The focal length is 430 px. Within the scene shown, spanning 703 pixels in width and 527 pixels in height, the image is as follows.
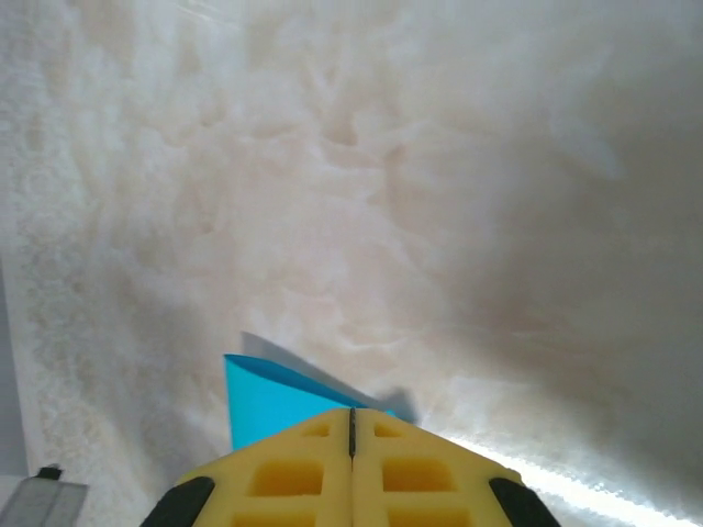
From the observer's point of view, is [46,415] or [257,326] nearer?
[257,326]

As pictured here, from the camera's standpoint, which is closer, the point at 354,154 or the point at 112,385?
the point at 354,154

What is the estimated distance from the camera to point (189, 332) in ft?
0.690

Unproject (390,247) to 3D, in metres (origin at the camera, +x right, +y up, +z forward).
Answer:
(0.011, 0.006, 0.123)

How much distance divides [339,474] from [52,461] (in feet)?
1.719

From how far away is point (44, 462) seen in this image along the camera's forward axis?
473 millimetres

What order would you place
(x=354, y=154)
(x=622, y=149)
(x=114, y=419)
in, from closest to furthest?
(x=622, y=149) < (x=354, y=154) < (x=114, y=419)

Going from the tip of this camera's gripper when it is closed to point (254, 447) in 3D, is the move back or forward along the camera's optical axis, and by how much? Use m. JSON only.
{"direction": "back", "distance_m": 0.021}

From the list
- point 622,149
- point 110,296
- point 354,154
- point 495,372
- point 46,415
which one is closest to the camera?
point 622,149

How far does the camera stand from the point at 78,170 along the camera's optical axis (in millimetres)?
292

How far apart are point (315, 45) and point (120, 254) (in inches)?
7.43

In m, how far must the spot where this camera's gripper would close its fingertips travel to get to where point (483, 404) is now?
0.036

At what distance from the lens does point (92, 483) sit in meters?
0.356

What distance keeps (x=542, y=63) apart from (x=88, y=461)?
0.424m

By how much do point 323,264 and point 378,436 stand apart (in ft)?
0.236

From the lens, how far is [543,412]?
0.325 feet

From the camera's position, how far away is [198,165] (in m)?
0.187

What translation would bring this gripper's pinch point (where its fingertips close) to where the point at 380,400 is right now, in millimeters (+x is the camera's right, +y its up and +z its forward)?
(8, -5, 39)

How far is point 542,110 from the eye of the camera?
92 mm

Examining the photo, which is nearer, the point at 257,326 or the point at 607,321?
the point at 607,321

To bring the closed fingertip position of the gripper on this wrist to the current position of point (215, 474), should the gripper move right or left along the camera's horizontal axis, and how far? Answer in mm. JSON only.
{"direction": "left", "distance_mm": 21}

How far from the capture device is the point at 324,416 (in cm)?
8.4

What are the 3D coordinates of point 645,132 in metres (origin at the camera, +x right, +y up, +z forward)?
(0.055, 0.026, 0.080)

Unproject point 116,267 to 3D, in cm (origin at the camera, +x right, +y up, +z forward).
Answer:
(-14.5, 0.1, 26.5)

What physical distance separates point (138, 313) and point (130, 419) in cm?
8.2

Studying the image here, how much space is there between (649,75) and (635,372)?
2.25 inches

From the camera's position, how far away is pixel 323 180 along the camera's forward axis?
13.8cm
